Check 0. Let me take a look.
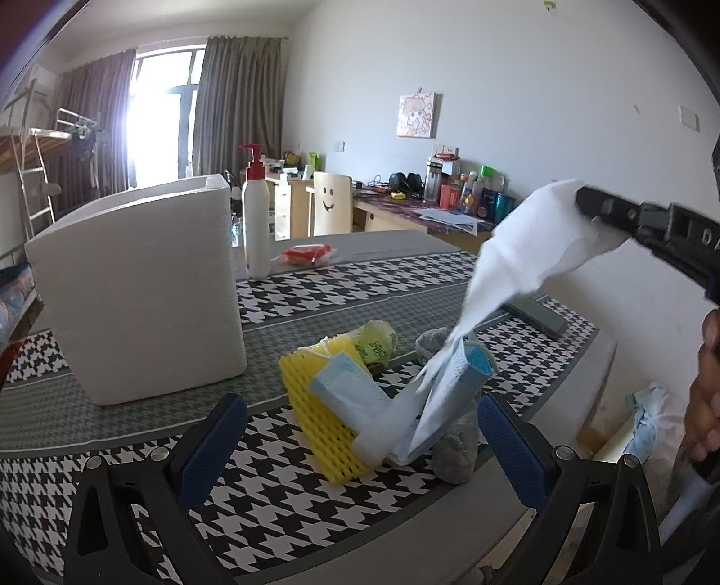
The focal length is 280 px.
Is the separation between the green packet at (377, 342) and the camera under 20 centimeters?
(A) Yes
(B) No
B
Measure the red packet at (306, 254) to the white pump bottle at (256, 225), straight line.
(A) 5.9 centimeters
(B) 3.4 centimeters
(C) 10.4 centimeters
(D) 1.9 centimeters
C
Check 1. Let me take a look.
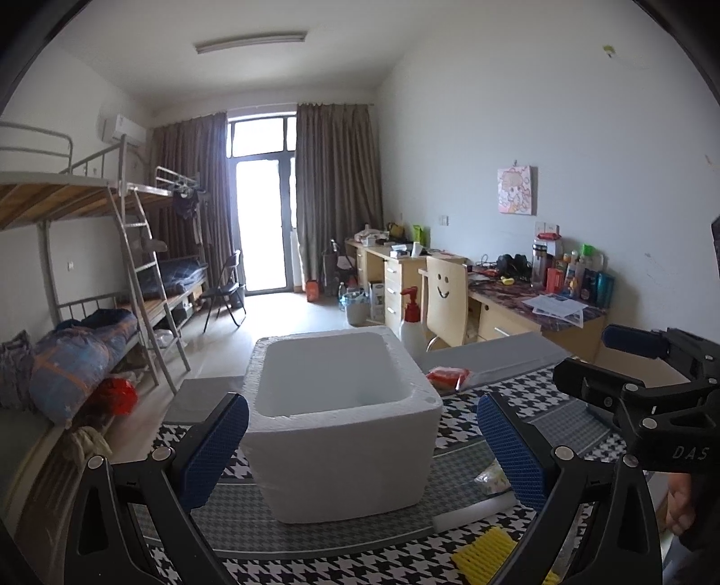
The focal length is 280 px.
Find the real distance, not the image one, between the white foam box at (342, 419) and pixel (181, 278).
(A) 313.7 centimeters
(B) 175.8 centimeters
A
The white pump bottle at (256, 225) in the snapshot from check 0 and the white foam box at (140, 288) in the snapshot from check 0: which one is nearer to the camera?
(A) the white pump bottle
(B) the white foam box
B
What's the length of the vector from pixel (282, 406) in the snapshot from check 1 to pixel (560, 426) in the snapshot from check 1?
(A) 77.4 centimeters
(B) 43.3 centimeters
B
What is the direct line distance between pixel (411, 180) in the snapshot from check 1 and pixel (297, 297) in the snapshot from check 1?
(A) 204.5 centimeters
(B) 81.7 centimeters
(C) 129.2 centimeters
A
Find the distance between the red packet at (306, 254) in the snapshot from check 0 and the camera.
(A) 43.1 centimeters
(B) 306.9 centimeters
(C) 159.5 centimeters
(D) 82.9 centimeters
A
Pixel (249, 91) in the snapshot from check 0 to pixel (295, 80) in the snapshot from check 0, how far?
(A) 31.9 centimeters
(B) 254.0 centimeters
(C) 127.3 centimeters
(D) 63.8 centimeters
D
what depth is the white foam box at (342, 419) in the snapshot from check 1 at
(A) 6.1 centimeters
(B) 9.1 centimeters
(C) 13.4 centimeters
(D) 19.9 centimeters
D
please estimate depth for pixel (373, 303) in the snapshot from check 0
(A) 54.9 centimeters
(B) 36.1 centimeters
B
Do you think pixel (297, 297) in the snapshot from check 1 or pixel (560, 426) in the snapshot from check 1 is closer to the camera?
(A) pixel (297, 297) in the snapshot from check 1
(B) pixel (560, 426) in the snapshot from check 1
B
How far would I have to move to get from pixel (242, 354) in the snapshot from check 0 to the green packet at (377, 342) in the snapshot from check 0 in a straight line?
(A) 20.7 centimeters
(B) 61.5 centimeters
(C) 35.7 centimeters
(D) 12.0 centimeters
D
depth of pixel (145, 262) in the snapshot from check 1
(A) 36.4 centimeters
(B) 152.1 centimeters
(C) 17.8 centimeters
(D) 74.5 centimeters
B
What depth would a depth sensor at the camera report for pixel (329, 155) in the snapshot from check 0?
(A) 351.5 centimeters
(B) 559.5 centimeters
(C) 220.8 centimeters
C
